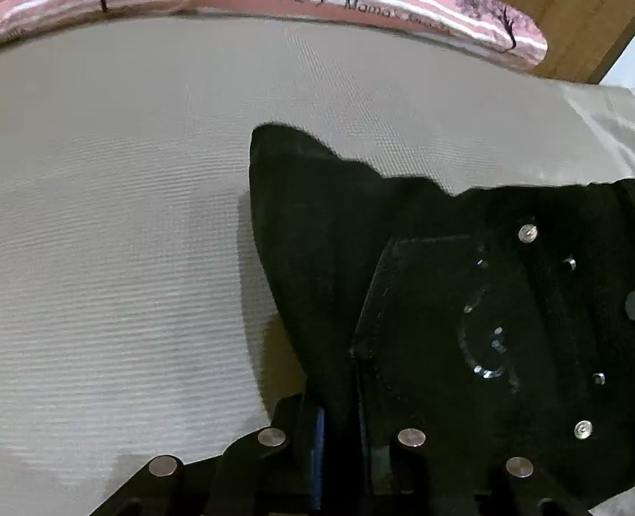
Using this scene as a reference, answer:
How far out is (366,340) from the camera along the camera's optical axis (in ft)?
0.42

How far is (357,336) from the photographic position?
0.419 feet

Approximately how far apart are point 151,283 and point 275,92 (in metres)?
0.19

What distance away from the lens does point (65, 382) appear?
0.433 feet

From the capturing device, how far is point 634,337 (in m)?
0.13

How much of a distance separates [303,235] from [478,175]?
0.686ft

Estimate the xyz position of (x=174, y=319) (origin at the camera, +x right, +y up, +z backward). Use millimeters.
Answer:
(-71, -30, -163)

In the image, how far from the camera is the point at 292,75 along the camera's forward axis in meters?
0.29

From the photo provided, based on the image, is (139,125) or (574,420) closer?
(574,420)

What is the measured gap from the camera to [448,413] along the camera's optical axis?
0.12 m

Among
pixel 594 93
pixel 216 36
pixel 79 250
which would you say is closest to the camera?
pixel 79 250

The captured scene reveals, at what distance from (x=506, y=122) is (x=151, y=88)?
0.38 meters

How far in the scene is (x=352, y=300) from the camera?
0.440 feet

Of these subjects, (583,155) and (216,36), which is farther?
(583,155)

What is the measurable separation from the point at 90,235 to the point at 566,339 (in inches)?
10.33

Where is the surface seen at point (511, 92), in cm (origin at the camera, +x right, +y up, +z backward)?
(27.8, 24.7, -41.5)

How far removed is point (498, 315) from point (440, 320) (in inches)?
1.20

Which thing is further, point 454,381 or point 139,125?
point 139,125

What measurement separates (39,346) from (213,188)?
0.14 metres

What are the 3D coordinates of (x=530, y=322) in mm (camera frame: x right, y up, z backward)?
(100, -29, -142)

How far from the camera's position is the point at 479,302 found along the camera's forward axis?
0.473 ft

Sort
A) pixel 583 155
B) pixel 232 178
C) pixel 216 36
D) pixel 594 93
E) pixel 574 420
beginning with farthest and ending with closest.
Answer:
pixel 594 93, pixel 583 155, pixel 216 36, pixel 232 178, pixel 574 420

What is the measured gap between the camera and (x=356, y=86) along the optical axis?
307 millimetres
